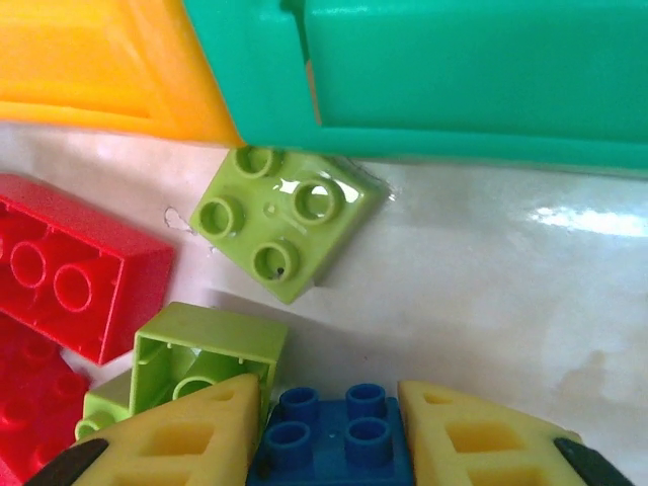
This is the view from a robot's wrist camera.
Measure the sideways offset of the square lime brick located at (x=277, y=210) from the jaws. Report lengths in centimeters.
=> left: 1.1 cm
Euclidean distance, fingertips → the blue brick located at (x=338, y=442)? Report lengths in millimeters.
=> 13 mm
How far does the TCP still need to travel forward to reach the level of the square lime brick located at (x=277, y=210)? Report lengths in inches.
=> 0.5 in
